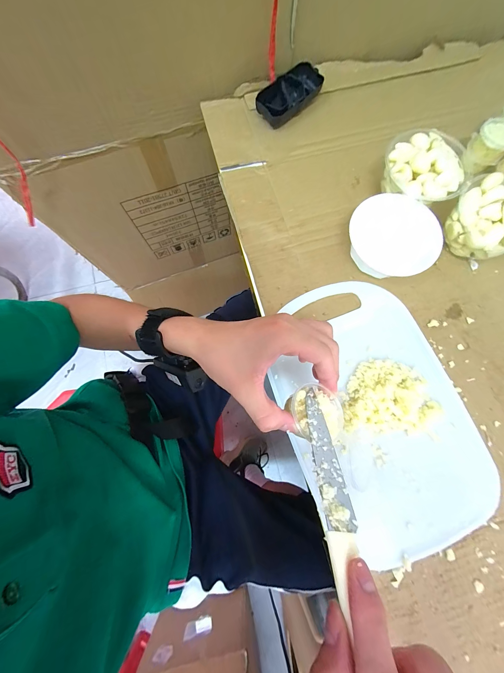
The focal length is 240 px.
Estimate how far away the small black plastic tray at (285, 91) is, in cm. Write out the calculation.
Opposite edges: (261, 116), (318, 71)
Physical size ≈ 11.5 cm
Size in pixels = √((318 − 261)² + (116 − 71)²) = 73 px
Distance = focal length × physical size ÷ size in pixels = 240 × 11.5 ÷ 73 = 37.8 cm
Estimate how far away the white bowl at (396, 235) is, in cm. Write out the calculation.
Opposite edges: (349, 235), (443, 235)
Physical size ≈ 12.5 cm
Size in pixels = 443 − 349 = 94 px
Distance = focal length × physical size ÷ size in pixels = 240 × 12.5 ÷ 94 = 31.9 cm
